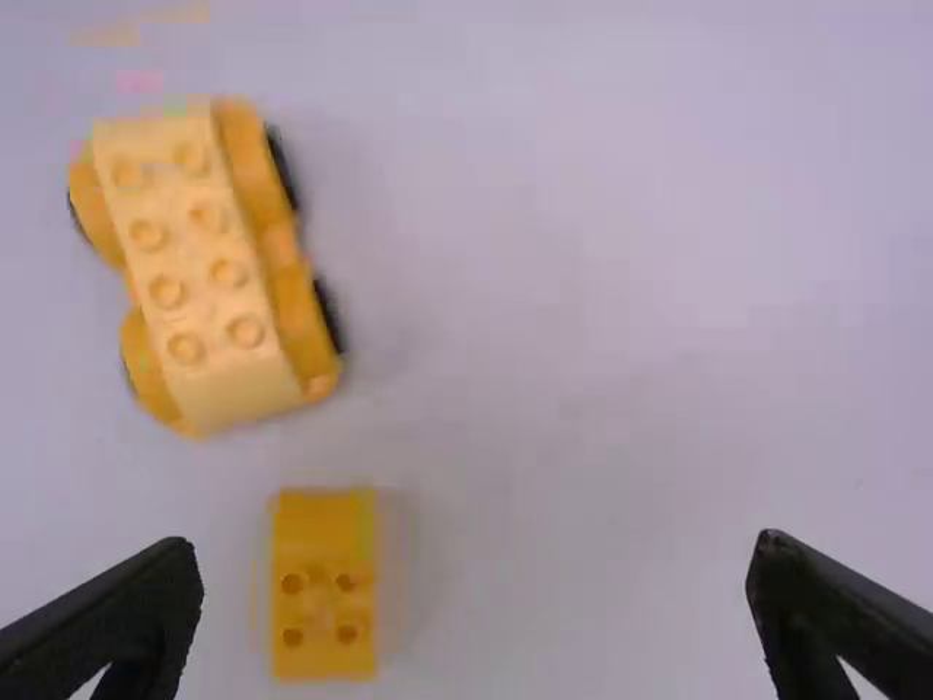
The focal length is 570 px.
Q: Would nudging the yellow car a little to the left in the camera's view make the gap between the yellow car and the gripper smaller or larger?
A: larger
Q: If this photo were printed on thin paper, held up to a light and viewed from the back, on which side would the yellow car be: right or left?
A: right
